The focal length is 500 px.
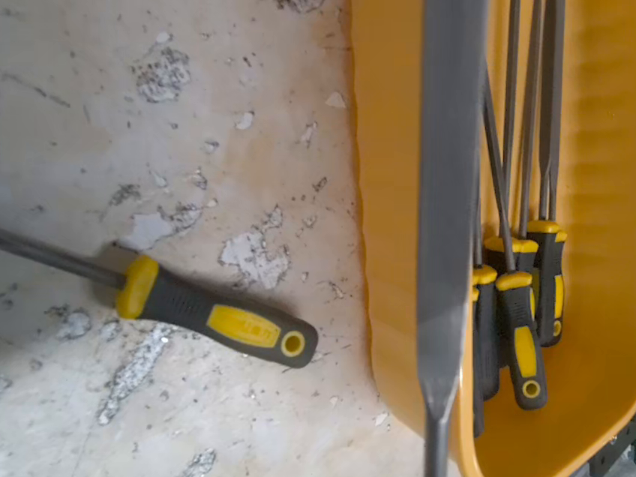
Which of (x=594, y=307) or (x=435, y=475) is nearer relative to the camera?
(x=435, y=475)

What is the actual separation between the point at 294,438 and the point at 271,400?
0.02 m

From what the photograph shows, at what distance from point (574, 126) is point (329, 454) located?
0.632 feet

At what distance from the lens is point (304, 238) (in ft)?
0.61

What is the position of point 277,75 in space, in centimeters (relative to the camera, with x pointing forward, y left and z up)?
(17.8, 1.0, 4.8)

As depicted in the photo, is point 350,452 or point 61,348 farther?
point 350,452

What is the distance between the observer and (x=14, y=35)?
14.5cm

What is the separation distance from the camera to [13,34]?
14.5 cm

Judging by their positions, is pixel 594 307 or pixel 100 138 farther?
pixel 594 307

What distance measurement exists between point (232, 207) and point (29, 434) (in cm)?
8.0

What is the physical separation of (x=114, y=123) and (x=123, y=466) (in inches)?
3.67

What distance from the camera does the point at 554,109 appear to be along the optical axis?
24.0 centimetres

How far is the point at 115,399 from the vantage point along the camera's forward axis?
16.2 centimetres

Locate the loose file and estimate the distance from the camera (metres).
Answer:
[214, 318], 0.159 metres

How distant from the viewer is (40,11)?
0.15 meters

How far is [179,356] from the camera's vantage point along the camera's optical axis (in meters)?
0.17

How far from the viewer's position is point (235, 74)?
0.17m

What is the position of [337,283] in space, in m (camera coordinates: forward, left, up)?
(0.197, -0.009, -0.017)

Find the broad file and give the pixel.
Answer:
(451, 161)
